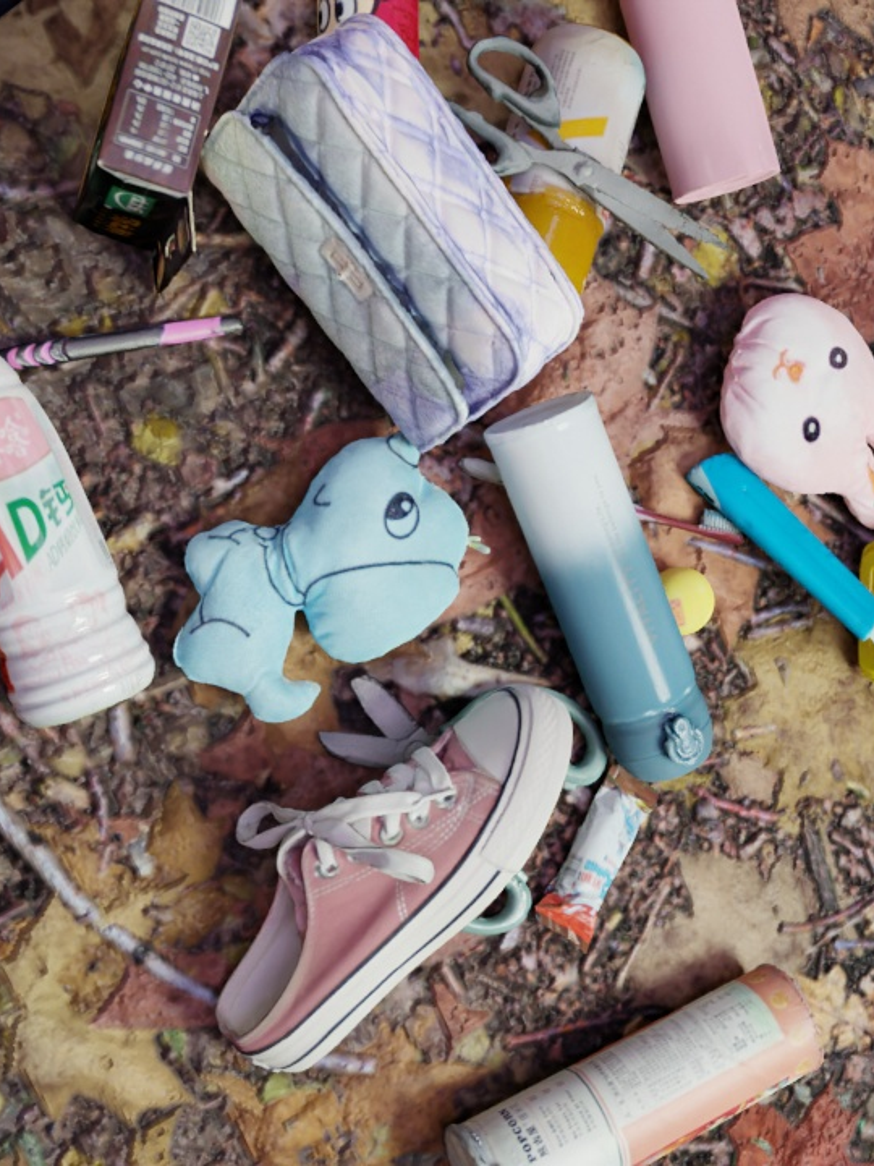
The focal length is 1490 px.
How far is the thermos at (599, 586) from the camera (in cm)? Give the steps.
Opposite edges: (534, 404), (676, 779)
Real size across the view ≈ 22.3 cm
Apparent size = √((676 − 534)² + (779 − 404)²) = 401 px
Distance = focal length × real size / apparent size = 1490 × 22.3 / 401 = 82.9 cm
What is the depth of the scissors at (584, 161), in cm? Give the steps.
Opposite edges: (587, 28), (700, 277)
Real size across the view ≈ 14.4 cm
Apparent size = √((700 − 587)² + (277 − 28)²) = 273 px
Distance = focal length × real size / apparent size = 1490 × 14.4 / 273 = 78.6 cm
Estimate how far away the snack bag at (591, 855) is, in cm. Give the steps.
Opposite edges: (635, 790), (560, 928)
Real size across the view ≈ 9.1 cm
Apparent size = √((635 − 560)² + (928 − 790)²) = 157 px
Distance = focal length × real size / apparent size = 1490 × 9.1 / 157 = 86.4 cm
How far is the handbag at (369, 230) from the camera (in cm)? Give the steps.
Opposite edges: (272, 61), (519, 389)
Real size across the view ≈ 20.4 cm
Apparent size = √((519 − 272)² + (389 − 61)²) = 411 px
Distance = focal length × real size / apparent size = 1490 × 20.4 / 411 = 74.0 cm
